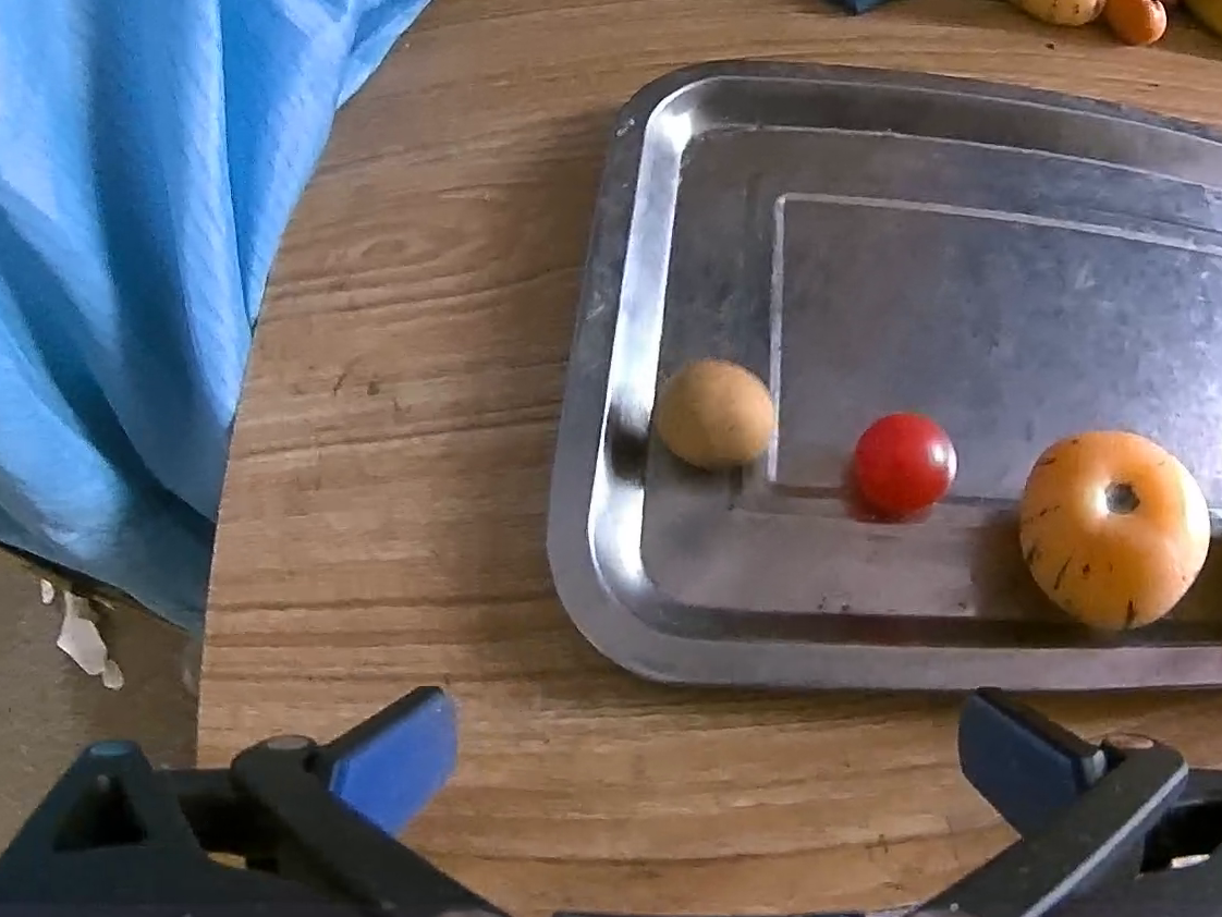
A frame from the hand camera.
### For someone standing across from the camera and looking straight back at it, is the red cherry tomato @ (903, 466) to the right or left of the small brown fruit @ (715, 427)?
Left.

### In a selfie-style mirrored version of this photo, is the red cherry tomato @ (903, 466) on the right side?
No.

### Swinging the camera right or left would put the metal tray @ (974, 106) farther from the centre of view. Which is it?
Left.

